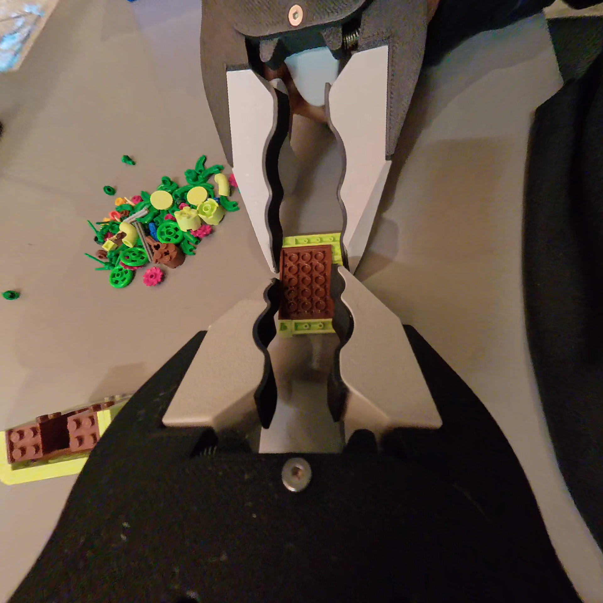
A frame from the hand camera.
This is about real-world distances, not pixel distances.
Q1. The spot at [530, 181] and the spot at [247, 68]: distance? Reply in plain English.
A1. Roughly 169 millimetres.

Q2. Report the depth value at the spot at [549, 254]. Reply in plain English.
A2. Roughly 132 millimetres from the viewpoint.

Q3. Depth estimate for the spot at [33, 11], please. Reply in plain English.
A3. The spot at [33, 11] sits about 344 millimetres away.

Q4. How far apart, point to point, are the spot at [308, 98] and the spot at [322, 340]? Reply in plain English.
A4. Straight line: 138 millimetres.

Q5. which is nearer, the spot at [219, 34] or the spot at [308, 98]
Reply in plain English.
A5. The nearer one is the spot at [219, 34].

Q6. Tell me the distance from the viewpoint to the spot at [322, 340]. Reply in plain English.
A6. The camera is 153 millimetres from the spot at [322, 340].

